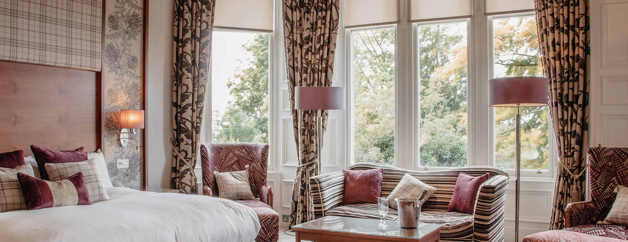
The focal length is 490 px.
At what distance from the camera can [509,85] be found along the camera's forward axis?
391 centimetres

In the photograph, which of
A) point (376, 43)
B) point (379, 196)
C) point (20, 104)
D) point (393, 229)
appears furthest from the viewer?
point (376, 43)

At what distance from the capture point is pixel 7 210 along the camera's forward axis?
3.03 meters

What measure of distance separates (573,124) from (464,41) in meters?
1.40

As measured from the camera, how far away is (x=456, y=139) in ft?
17.4

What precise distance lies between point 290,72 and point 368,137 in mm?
1167

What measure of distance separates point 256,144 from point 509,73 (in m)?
2.74

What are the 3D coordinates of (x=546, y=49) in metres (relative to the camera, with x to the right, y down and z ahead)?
(2.21, -0.68, 4.66)

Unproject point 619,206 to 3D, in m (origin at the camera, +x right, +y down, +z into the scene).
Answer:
(2.28, 0.64, 3.64)

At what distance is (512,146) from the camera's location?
199 inches

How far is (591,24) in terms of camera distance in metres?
4.38

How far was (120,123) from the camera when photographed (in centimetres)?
465

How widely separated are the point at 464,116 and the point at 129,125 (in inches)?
134

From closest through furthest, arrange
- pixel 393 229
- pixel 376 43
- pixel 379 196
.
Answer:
pixel 393 229
pixel 379 196
pixel 376 43

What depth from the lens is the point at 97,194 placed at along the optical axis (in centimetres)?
351

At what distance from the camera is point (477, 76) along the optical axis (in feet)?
16.9

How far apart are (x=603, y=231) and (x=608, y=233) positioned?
4 cm

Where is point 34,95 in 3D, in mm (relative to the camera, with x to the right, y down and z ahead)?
(-2284, -210, 4043)

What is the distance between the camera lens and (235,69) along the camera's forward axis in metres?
5.95

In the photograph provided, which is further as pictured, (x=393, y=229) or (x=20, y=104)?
(x=20, y=104)

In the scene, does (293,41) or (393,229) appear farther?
(293,41)

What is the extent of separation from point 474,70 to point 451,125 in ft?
2.07
